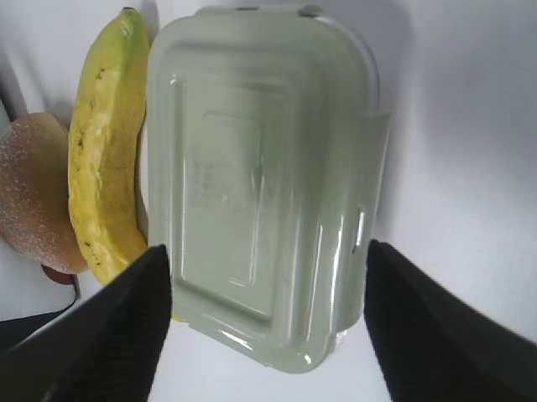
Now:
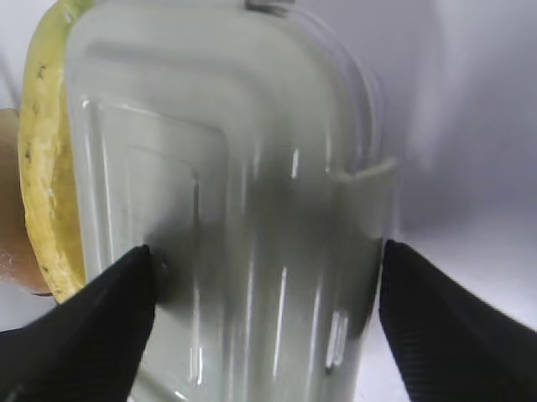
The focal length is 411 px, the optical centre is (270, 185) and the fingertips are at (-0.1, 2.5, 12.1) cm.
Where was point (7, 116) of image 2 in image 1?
[46, 118]
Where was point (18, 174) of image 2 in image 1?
[66, 162]
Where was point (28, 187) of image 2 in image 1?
[77, 171]
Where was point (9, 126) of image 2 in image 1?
[49, 126]
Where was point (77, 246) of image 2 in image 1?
[117, 223]
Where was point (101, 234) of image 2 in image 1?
[174, 184]
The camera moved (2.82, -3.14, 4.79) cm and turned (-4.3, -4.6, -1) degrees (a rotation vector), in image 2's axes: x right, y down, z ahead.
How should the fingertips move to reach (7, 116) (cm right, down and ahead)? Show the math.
Match in image 1: (46, 118)
Lens distortion: small
Corrected for the turn = (46, 118) rotated by (4.3, 4.6, 1) degrees = (86, 86)
Shift in x = 86 - 7 = 79 px
Pixels from centre = 86 - 270 = -184 px
Depth = (focal length * move right - pixels from centre * move ahead) / shift = (411 * 2.82 - (-184) * 4.79) / 79 = (1159.02 - (-881.36)) / 79 = 2040.38 / 79 = 25.8 cm
Right of the camera ≈ -16.3 cm
Down from the camera ≈ -4.3 cm
From the fingertips = (right, down, depth) - fingertips = (-16.3, -4.3, 25.8) - (-0.1, 2.5, 12.1) = (-16.2, -6.8, 13.7) cm
Between the fingers? no
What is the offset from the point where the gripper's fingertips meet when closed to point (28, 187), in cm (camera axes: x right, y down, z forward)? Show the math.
Match in image 1: (77, 171)
Lens distortion: small
Corrected for the turn = (77, 171) rotated by (4.3, 4.6, 1) degrees = (115, 138)
Shift in x = 115 - 28 = 87 px
Pixels from centre = 115 - 270 = -155 px
Depth = (focal length * move right - pixels from centre * move ahead) / shift = (411 * 2.82 - (-155) * 4.79) / 87 = (1159.02 - (-742.45)) / 87 = 1901.47 / 87 = 21.9 cm
Right of the camera = (x - centre x) * depth / focal length = (28 - 270) * 21.9 / 411 = -12.9 cm
Down from the camera = (y - centre y) * depth / focal length = (187 - 185) * 21.9 / 411 = 0.1 cm
From the fingertips = (right, down, depth) - fingertips = (-12.9, 0.1, 21.9) - (-0.1, 2.5, 12.1) = (-12.8, -2.4, 9.8) cm
Between the fingers? no
